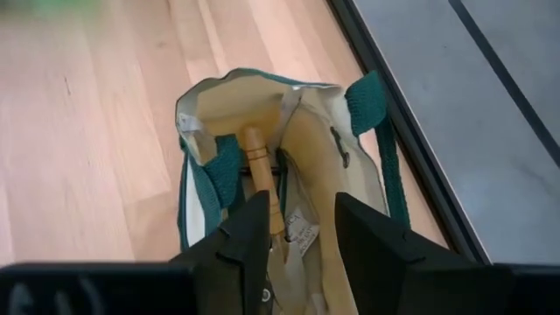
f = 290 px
### how far away is the wooden tool handle at (261,171) from the camera in this shot
Options: 0.244 m | 0.135 m
0.244 m

### What lateral correction lines the TCP up with the wooden tool handle at (261,171)?
Options: right by 0.025 m | left by 0.025 m
left by 0.025 m

